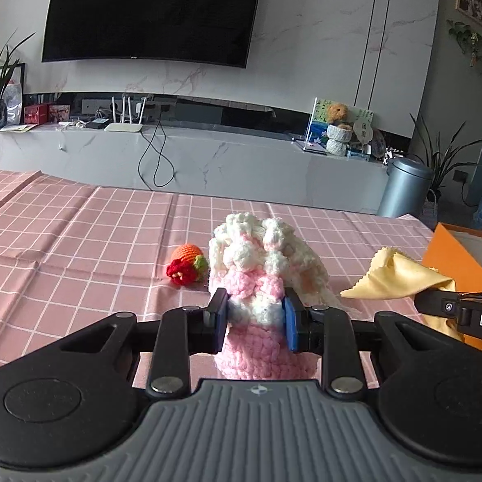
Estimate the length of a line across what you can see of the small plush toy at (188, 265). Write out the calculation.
Actual size ≈ 5.0 cm
Endpoints: (179, 285), (197, 247)
Size in pixels = √((197 − 179)² + (285 − 247)²) = 42 px
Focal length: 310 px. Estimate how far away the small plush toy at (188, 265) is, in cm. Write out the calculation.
Distance from the camera = focal length × actual size ÷ size in pixels = 310 × 5.0 ÷ 42 = 36.9 cm
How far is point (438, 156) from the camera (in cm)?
185.2
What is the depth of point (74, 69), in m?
1.384
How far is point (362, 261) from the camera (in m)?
0.468
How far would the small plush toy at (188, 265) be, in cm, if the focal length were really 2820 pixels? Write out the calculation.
Distance from the camera = focal length × actual size ÷ size in pixels = 2820 × 5.0 ÷ 42 = 335.7 cm
